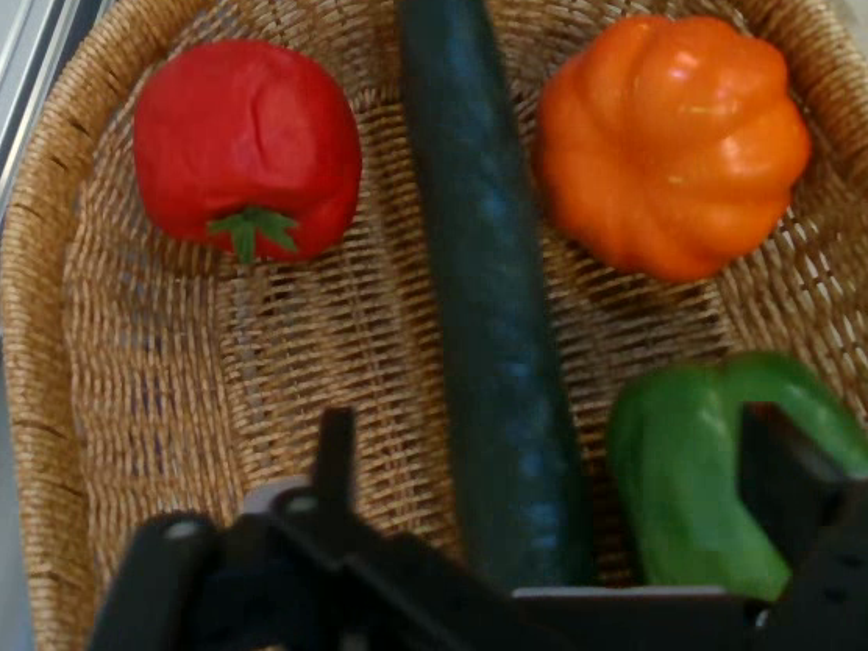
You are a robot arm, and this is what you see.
is the orange pumpkin thinner than 3 cm across
[A] No [B] Yes
A

Set the gripper width for the red pepper at pixel column 245, row 131: how wide is it?
[A] 7.4 cm [B] 4.5 cm
A

I need to know which is nearer the camera, the red pepper at pixel column 245, row 131 or the green bell pepper at pixel column 675, row 417.
[A] the green bell pepper [B] the red pepper
A

So how far away from us is the orange pumpkin in this picture?
[A] 58.8 cm [B] 27.1 cm
B

